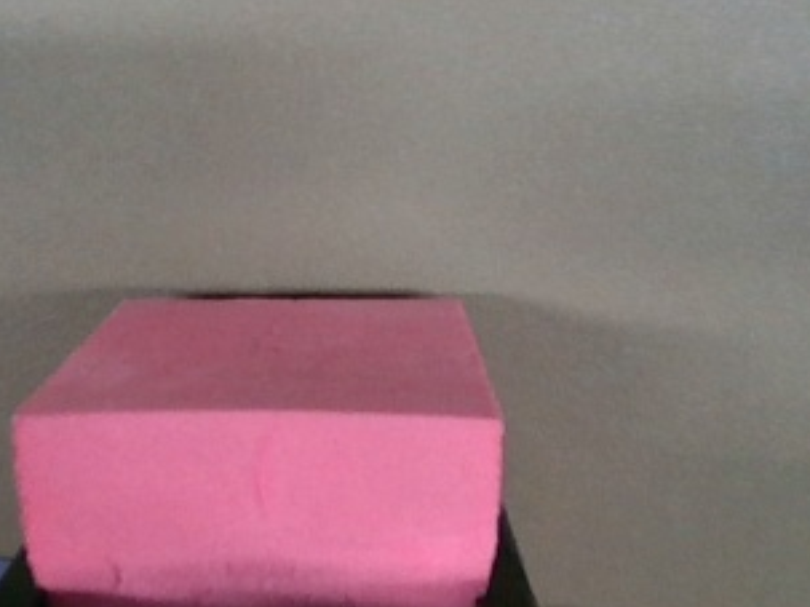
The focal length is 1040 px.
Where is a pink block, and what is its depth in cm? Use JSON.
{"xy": [263, 482], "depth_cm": 12.2}
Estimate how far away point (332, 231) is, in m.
0.19
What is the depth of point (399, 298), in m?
0.19
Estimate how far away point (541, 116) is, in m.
0.18
